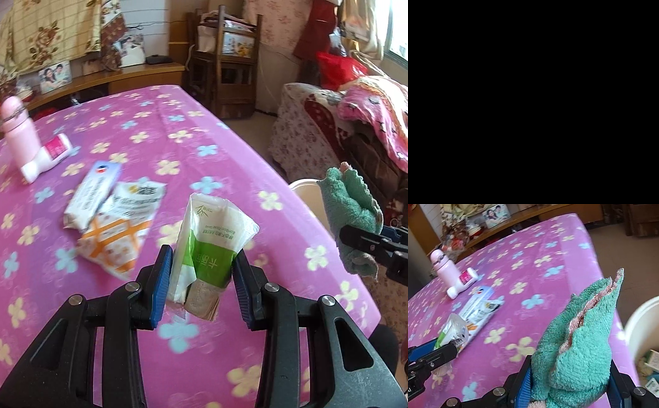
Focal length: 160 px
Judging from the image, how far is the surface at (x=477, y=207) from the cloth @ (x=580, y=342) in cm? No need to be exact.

About 179 cm

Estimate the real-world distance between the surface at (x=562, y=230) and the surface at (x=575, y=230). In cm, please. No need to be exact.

About 6 cm

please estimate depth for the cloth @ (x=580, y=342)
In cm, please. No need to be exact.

About 9 cm

